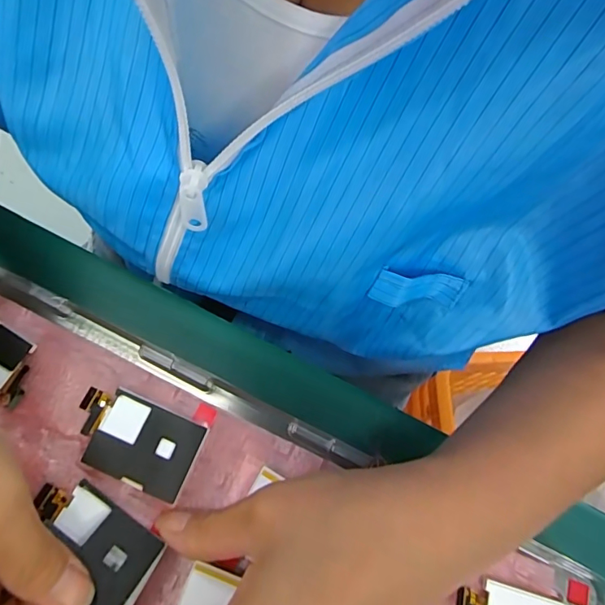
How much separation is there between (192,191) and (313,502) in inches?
4.68

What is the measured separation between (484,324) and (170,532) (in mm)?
162

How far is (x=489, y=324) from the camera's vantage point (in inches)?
8.51

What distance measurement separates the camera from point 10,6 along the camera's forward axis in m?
0.16

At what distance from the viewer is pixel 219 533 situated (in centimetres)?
18.3

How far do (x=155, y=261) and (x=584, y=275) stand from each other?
18.5 centimetres

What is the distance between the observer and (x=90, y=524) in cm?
19.7

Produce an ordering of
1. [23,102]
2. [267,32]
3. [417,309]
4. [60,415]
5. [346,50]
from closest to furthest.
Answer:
[346,50], [267,32], [23,102], [60,415], [417,309]

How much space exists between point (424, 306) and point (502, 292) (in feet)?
0.12

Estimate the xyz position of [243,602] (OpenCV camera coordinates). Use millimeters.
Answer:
(-19, 93, 147)

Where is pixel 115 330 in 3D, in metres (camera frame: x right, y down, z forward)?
(-0.097, 0.014, 0.237)

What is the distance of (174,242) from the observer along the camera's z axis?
20.9 cm

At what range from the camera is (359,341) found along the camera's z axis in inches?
10.39

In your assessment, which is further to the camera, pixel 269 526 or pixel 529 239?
pixel 529 239

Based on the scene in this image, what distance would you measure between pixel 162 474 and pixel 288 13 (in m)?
0.19

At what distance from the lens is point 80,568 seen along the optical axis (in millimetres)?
176

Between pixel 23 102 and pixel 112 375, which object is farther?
pixel 112 375

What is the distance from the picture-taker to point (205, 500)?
8.22 inches

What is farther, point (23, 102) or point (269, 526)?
point (23, 102)

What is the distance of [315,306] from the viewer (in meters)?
0.23

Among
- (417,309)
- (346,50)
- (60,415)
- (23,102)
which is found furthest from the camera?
(417,309)

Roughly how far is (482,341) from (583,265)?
0.05m

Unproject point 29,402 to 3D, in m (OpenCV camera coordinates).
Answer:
(-0.125, 0.046, 0.210)
